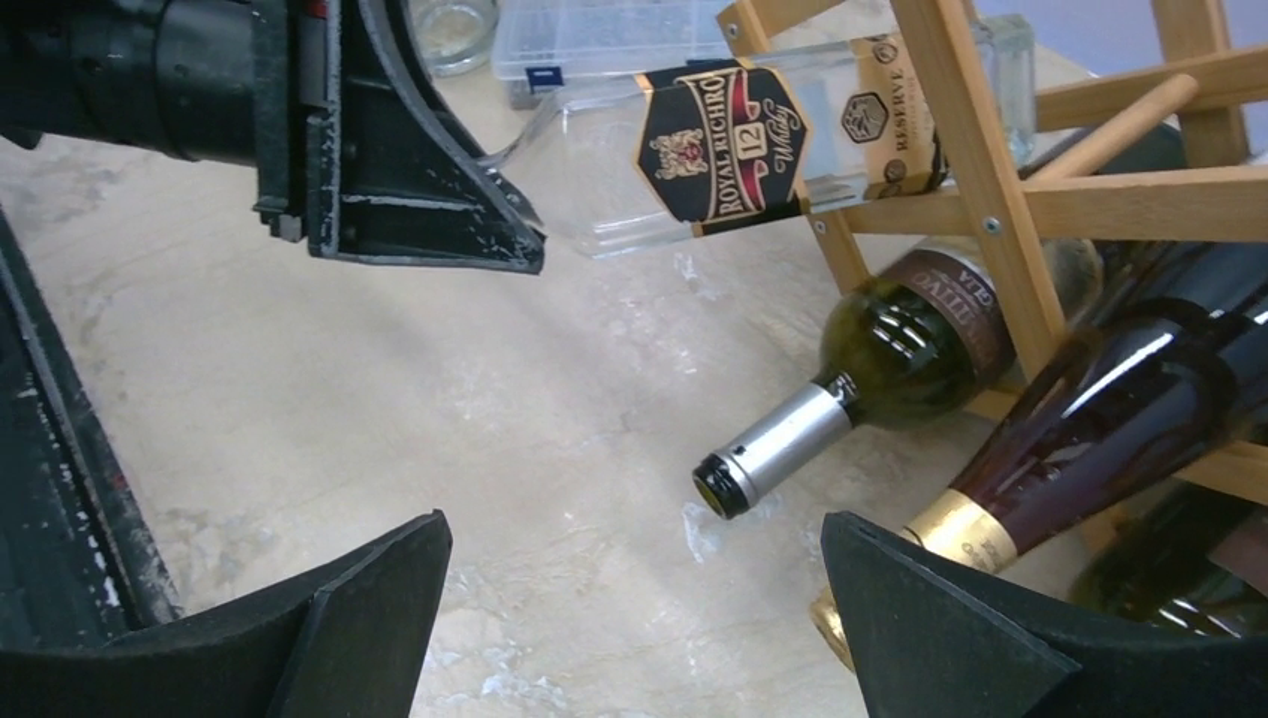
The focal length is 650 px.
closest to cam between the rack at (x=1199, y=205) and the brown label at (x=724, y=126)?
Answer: the rack
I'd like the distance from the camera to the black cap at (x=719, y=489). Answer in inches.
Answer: 10.7 inches
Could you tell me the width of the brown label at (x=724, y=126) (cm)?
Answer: 6.8 centimetres
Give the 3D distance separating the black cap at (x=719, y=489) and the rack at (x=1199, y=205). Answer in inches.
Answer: 7.3 inches
